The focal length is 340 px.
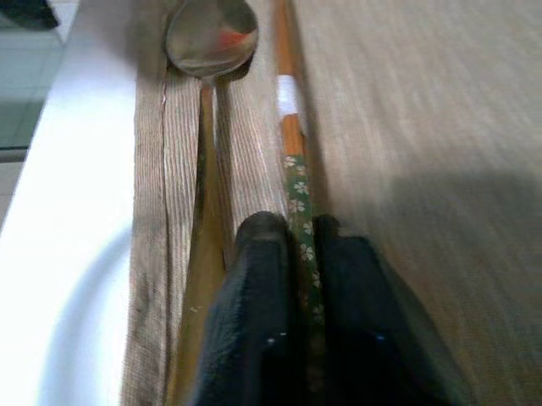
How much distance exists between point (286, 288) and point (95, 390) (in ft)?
0.185

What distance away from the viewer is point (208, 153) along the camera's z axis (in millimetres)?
115

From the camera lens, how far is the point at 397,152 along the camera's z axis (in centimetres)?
11.5

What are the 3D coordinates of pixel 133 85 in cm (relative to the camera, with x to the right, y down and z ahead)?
(-5.4, -4.5, 13.2)

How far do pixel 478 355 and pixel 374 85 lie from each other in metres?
0.097

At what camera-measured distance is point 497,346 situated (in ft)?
0.279

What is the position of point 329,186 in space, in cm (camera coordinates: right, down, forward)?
(1.9, -0.5, 10.9)

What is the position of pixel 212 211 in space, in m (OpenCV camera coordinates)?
(-0.018, 0.003, 0.105)

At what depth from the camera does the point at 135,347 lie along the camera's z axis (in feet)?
0.279

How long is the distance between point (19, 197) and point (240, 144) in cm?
7.4

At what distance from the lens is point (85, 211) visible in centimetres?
10.8

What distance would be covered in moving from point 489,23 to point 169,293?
178mm

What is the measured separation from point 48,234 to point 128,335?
0.043 meters

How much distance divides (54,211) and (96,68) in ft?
0.215

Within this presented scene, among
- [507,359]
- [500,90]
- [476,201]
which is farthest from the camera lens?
[500,90]

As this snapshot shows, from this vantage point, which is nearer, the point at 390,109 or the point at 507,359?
the point at 507,359

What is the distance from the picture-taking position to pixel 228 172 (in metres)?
0.112

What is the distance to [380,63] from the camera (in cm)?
13.9

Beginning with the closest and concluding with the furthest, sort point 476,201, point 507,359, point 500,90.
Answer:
point 507,359 < point 476,201 < point 500,90

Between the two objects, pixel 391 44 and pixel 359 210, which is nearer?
pixel 359 210

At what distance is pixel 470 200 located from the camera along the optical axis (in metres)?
0.106

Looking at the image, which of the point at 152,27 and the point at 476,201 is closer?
the point at 476,201

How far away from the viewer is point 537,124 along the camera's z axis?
122mm
